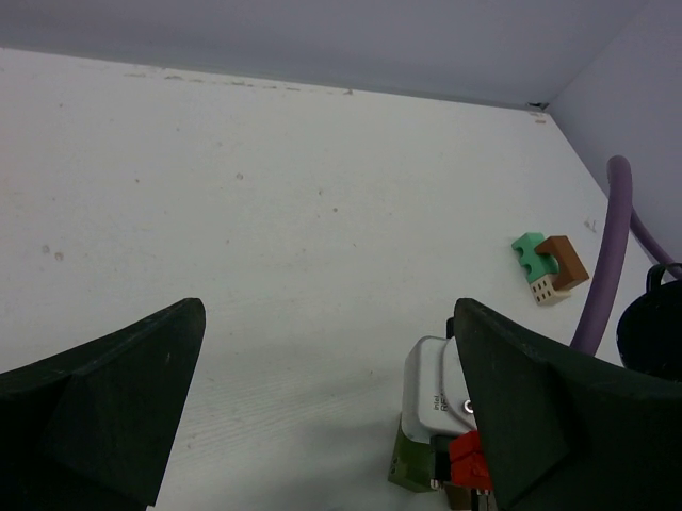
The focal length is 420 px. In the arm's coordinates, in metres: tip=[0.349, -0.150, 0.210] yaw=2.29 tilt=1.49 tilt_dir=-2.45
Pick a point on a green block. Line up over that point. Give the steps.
Green block: pixel (538, 265)
Going straight down, the gripper lands at: (235, 450)
Offset right in the image ≈ 0.336 m
Offset up in the image ≈ 0.232 m
Image right, in the arm's axes = (cos(yaw), sin(yaw)) = (cos(2.29), sin(2.29)) = (-0.659, 0.752)
Image up, in the arm's axes = (-sin(yaw), cos(yaw)) = (-0.752, -0.659)
Move = offset right × image right + offset up × image up = 0.336 × (-0.659, 0.752) + 0.232 × (-0.752, -0.659) = (-0.396, 0.100) m
Goal = tip + move = (0.349, -0.150) + (-0.396, 0.100) = (-0.047, -0.050) m
Distance to move = √((-0.396)² + 0.100²) = 0.408 m
Already lined up (within 0.02 m)? 0.408 ≥ 0.02, so no
